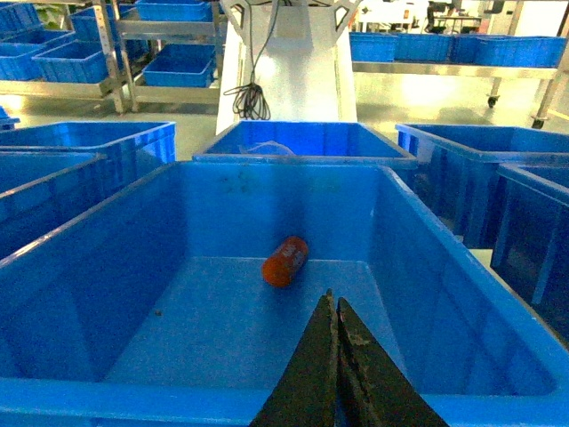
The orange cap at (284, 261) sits 48 cm from the camera.
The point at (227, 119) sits 126 cm from the camera.
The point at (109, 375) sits 35 cm from the camera.
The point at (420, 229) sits 33 cm from the camera.
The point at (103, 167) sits 55 cm from the camera.
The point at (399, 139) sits 94 cm from the camera.
